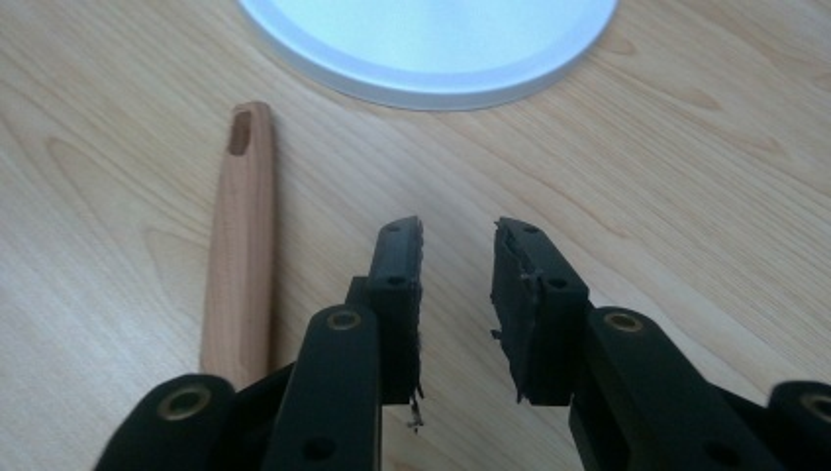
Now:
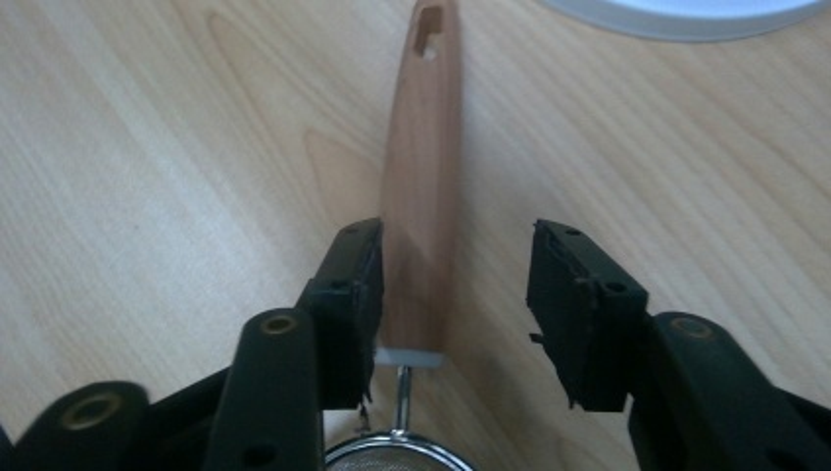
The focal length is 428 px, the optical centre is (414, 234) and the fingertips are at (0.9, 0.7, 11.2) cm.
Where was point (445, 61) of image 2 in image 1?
[254, 154]
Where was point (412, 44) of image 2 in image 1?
[228, 144]
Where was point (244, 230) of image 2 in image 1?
[87, 325]
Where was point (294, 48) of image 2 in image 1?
[132, 159]
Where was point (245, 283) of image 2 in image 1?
[87, 380]
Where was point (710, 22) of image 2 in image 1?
[479, 94]
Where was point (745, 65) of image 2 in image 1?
[515, 122]
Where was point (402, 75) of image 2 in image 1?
[225, 170]
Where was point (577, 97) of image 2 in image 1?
[382, 165]
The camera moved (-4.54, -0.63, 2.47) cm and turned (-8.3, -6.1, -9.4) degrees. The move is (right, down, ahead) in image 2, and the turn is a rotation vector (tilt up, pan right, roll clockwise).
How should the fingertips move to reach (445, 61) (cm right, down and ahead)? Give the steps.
Same point in image 1: (254, 154)
Lens distortion: small
Corrected for the turn = (254, 154) rotated by (8.3, 6.1, 9.4) degrees = (319, 69)
Disparity in x = 319 - 445 = -126 px
Pixels from centre = 319 - 414 = -95 px
Depth = (focal length * move right - pixels from centre * move ahead) / disparity = (428 * (-4.54) - (-95) * 2.47) / (-126) = (-1943.12 - (-234.65)) / (-126) = -1708.47 / (-126) = 13.6 cm
Right of the camera = (x - centre x) * depth / focal length = (445 - 414) * 13.6 / 428 = 1.0 cm
Down from the camera = (y - centre y) * depth / focal length = (61 - 234) * 13.6 / 428 = -5.5 cm
From the fingertips = (right, down, depth) - fingertips = (1.0, -5.5, 13.6) - (0.9, 0.7, 11.2) = (0.1, -6.2, 2.4) cm
Would closing now pinch that exact spot? no
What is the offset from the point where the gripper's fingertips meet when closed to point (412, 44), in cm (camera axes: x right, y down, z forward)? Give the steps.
Same point in image 1: (228, 144)
Lens distortion: small
Corrected for the turn = (228, 144) rotated by (8.3, 6.1, 9.4) degrees = (295, 56)
Disparity in x = 295 - 412 = -117 px
Pixels from centre = 295 - 414 = -119 px
Depth = (focal length * move right - pixels from centre * move ahead) / disparity = (428 * (-4.54) - (-119) * 2.47) / (-117) = (-1943.12 - (-293.93)) / (-117) = -1649.19 / (-117) = 14.1 cm
Right of the camera = (x - centre x) * depth / focal length = (412 - 414) * 14.1 / 428 = -0.1 cm
Down from the camera = (y - centre y) * depth / focal length = (44 - 234) * 14.1 / 428 = -6.3 cm
From the fingertips = (right, down, depth) - fingertips = (-0.1, -6.3, 14.1) - (0.9, 0.7, 11.2) = (-1.0, -7.0, 2.9) cm
Would closing now pinch that exact spot? no
